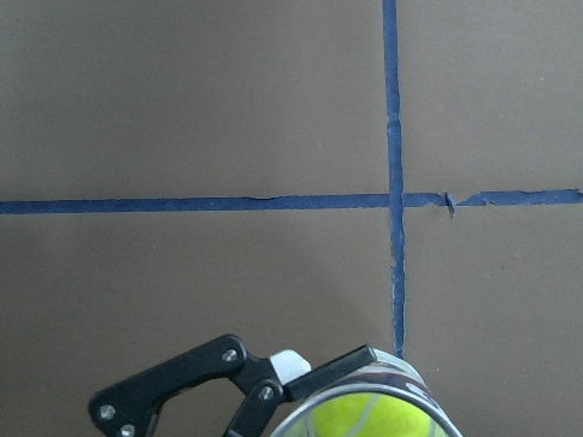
Let me know the depth of point column 528, row 175. About 39.1 cm from the camera.
How far do you reckon point column 495, row 23 is from point column 282, row 36? About 15.6 cm apart.
Estimate how far from the lens point column 495, row 23 is. It's 40.7 cm away.
how far away is point column 159, row 107 from the camera in this shot 42.9 cm.
How far does point column 566, row 25 lie from the point of view of this shot? Around 40.1 cm.
the depth at point column 94, row 7? Estimated at 44.5 cm.
How far off is point column 467, row 413 from whoever took this picture? About 37.7 cm.
Find the distance between point column 282, row 36 and the camera. The depth is 42.4 cm.
